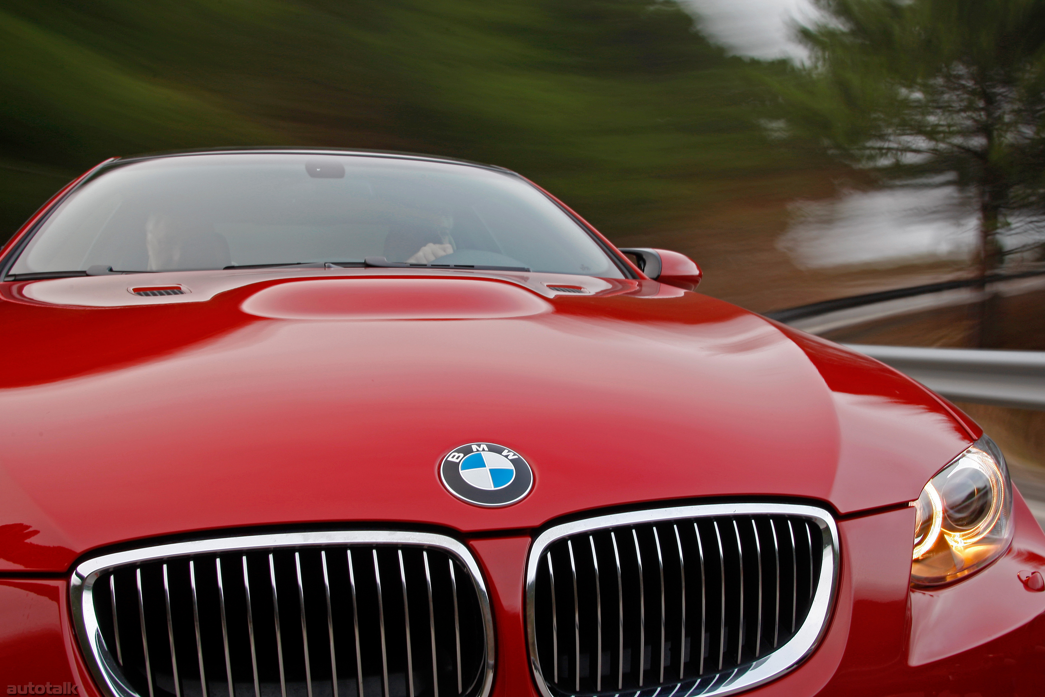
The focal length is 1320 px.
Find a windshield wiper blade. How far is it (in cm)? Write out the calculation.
Location: (465, 267)
Opposite edges: (363, 260), (528, 269)
Size in pixels = √((528 − 363)² + (269 − 260)²) = 165 px
Real size ≈ 36.8 cm
Distance = focal length × real size ÷ size in pixels = 1320 × 36.8 ÷ 165 = 294.4 cm
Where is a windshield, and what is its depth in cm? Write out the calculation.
Location: (308, 215)
Opposite edges: (49, 220), (605, 253)
Size in pixels = √((605 − 49)² + (253 − 220)²) = 557 px
Real size ≈ 130.7 cm
Distance = focal length × real size ÷ size in pixels = 1320 × 130.7 ÷ 557 = 309.7 cm
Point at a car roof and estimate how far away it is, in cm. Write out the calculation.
Location: (315, 152)
Opposite edges: (117, 158), (515, 174)
Size in pixels = √((515 − 117)² + (174 − 158)²) = 398 px
Real size ≈ 105.7 cm
Distance = focal length × real size ÷ size in pixels = 1320 × 105.7 ÷ 398 = 350.6 cm
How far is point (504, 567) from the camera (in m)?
1.957
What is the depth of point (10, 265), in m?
2.888
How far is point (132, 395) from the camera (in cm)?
209.5
